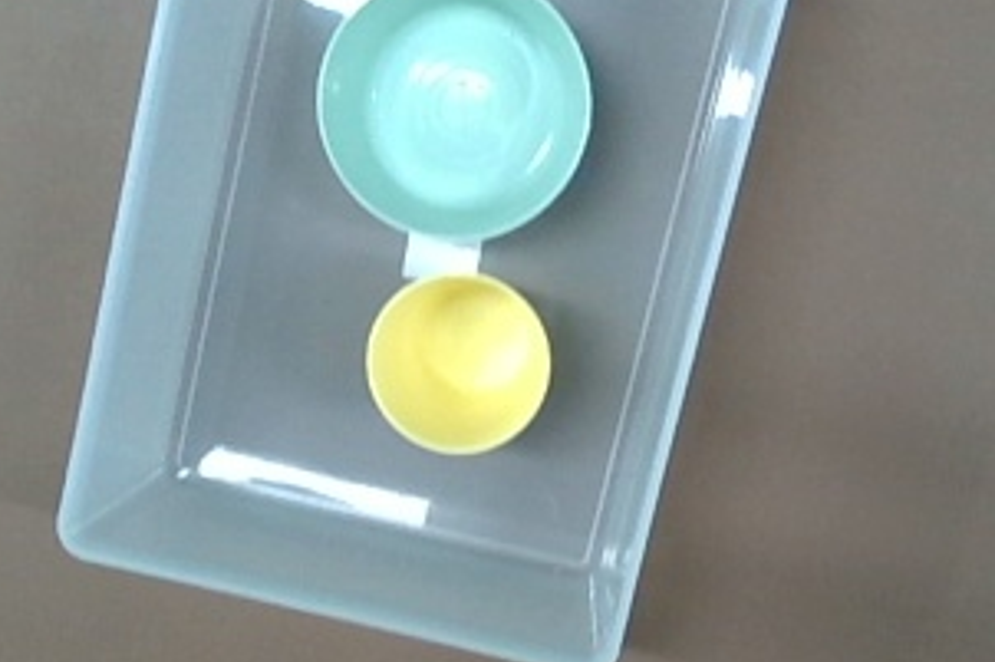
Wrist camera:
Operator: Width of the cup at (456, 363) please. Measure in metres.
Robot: 0.079 m
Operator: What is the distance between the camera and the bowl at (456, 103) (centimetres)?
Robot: 60.6 cm
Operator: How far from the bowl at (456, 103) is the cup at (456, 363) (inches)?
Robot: 4.9 in
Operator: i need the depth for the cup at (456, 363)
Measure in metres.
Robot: 0.583 m
